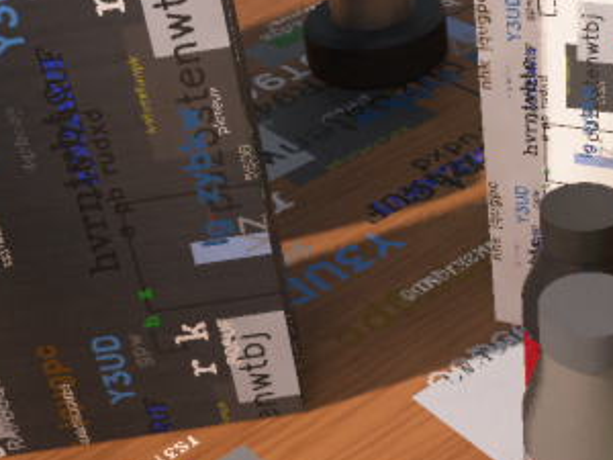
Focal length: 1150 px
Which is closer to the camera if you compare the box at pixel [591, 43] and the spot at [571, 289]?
the spot at [571, 289]
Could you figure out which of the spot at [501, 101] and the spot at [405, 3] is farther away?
the spot at [405, 3]
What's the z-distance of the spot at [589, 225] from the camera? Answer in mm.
roughly 382 mm
